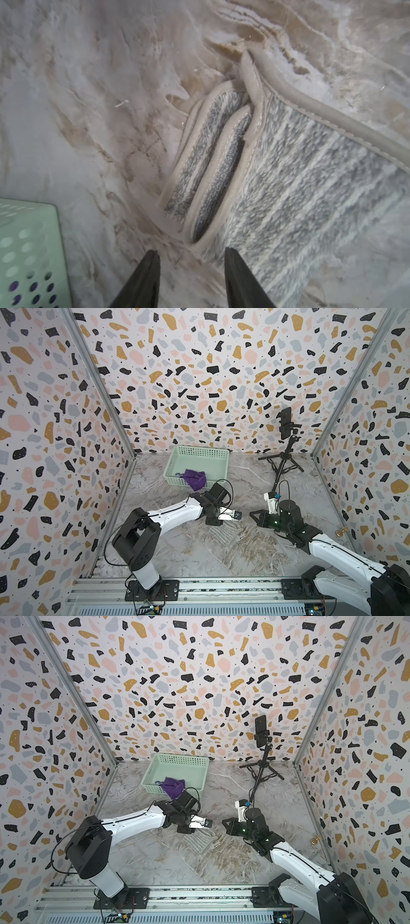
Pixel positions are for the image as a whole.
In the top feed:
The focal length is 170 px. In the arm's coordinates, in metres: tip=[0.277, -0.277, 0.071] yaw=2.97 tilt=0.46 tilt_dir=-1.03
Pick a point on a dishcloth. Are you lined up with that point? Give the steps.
Dishcloth: pixel (295, 173)
Spot straight below the gripper: (209, 222)
Offset right in the image ~ 0.058 m
Offset up in the image ~ 0.038 m
Image right, in the arm's axes = (cos(yaw), sin(yaw)) = (cos(2.97), sin(2.97)) = (-0.985, 0.171)
Image up, in the arm's axes = (-sin(yaw), cos(yaw)) = (-0.171, -0.985)
Move = offset right * image right + offset up * image up = 0.058 * (-0.985, 0.171) + 0.038 * (-0.171, -0.985) = (-0.064, -0.028) m
Goal = tip + move = (0.277, -0.277) + (-0.064, -0.028) = (0.213, -0.305) m
Distance to move = sqrt((-0.064)**2 + (-0.028)**2) = 0.070 m
Lined up (within 0.02 m)? 0.070 >= 0.02, so no
